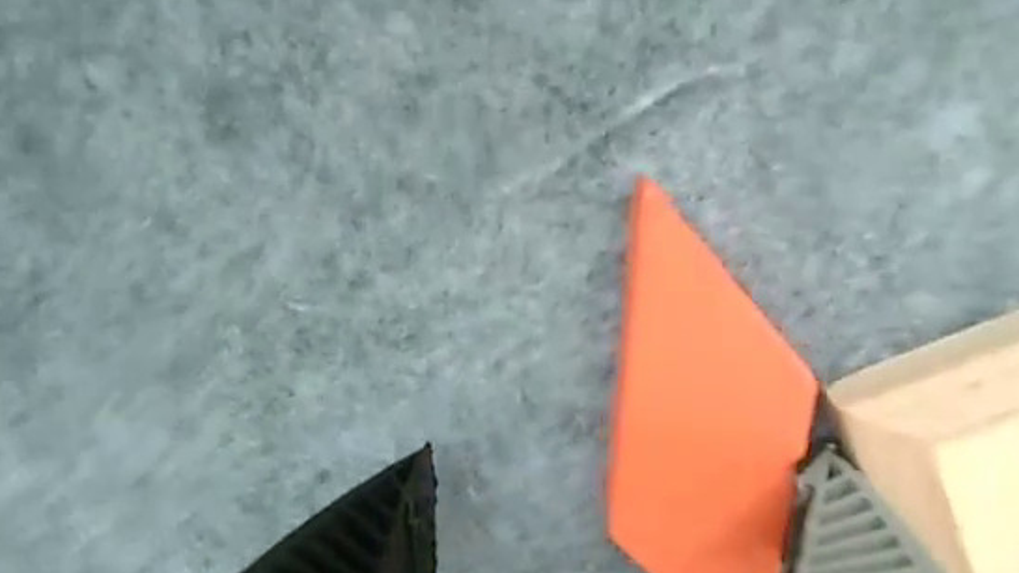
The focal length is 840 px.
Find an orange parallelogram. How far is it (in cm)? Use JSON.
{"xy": [698, 409], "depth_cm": 11.1}
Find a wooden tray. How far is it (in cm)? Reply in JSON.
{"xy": [932, 396], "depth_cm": 10.8}
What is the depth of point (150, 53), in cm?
10.8
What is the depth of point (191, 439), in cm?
12.6
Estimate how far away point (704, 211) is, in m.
0.111
